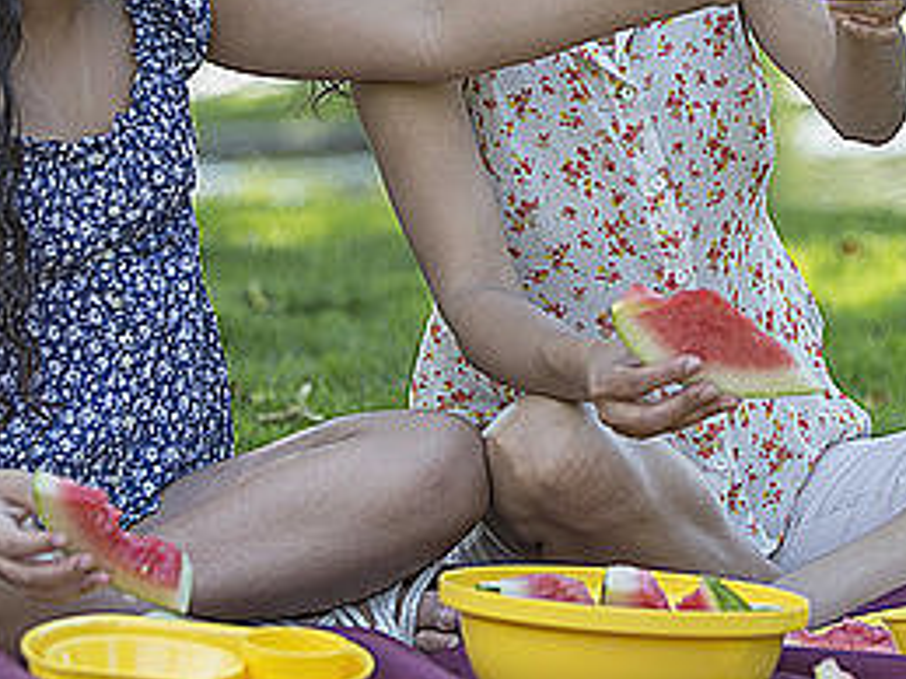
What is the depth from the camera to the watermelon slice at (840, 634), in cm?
325.0
